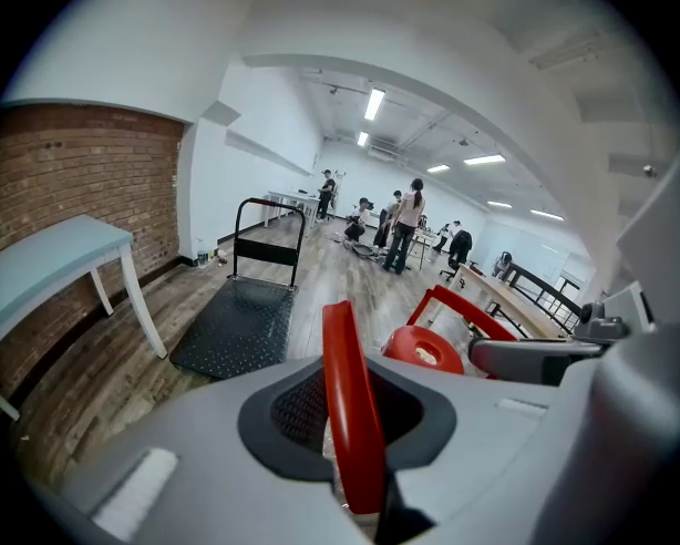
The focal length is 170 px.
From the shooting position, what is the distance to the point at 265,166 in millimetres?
2514

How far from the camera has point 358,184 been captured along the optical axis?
5.588m

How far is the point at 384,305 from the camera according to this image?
1829 millimetres

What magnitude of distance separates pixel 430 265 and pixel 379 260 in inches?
71.62

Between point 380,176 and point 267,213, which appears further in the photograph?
point 380,176

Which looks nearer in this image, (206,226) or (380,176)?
(206,226)

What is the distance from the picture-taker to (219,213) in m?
1.823

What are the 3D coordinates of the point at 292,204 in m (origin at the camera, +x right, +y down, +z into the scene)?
(-1.431, -2.077, 4.772)

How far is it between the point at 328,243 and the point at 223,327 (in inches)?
103.15

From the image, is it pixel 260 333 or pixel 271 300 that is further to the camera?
pixel 271 300

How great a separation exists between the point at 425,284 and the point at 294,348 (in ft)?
8.144

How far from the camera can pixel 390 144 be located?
4.710 meters

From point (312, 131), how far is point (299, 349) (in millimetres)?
5300

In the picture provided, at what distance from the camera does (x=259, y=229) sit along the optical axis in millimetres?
2903

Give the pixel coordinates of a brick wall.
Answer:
(64,178)

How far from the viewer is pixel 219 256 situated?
170.5 centimetres

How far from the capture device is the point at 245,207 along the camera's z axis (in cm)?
237.4

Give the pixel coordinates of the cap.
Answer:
[424, 349]

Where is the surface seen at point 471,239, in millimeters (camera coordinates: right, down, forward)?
(2669, -666, 2861)
